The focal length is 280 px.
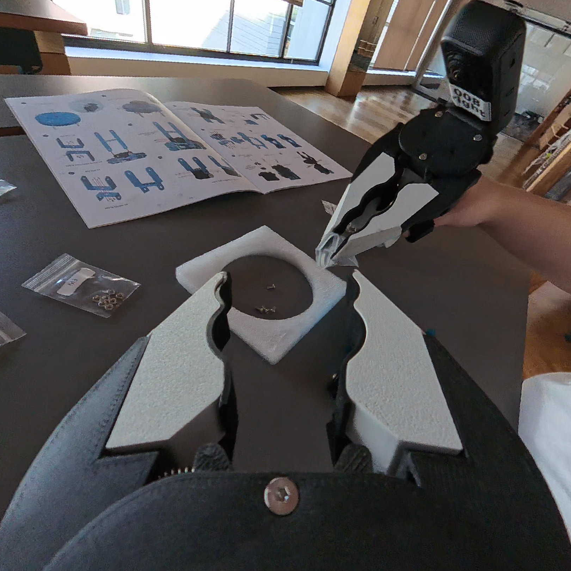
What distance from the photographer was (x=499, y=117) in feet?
0.739

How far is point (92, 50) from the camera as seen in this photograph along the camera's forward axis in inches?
114.01

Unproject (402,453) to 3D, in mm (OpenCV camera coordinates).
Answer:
(26, 37, 60)

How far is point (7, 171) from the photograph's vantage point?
28.9cm

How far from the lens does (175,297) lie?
0.236m

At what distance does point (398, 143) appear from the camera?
0.857ft

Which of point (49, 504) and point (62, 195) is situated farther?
point (62, 195)

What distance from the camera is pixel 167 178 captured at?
0.341 m

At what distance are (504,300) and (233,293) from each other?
347 mm

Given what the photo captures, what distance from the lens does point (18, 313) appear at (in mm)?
194

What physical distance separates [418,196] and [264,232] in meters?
0.151

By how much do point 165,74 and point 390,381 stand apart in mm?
4253

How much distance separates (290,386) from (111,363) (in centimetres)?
12.3

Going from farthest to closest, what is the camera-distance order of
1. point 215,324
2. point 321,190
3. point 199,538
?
point 321,190, point 215,324, point 199,538

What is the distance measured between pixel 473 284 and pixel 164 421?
0.410 metres

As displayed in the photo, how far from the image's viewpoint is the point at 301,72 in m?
5.066

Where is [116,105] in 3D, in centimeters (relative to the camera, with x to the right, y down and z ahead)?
(-24.1, -25.5, 42.3)

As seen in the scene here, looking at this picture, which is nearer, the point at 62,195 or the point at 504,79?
the point at 504,79

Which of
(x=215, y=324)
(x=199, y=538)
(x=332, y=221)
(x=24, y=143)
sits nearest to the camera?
(x=199, y=538)

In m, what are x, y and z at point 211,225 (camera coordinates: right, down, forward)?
(-0.080, -0.064, 0.313)

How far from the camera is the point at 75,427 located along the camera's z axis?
6.5cm

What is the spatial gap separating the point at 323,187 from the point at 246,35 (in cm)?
503.9
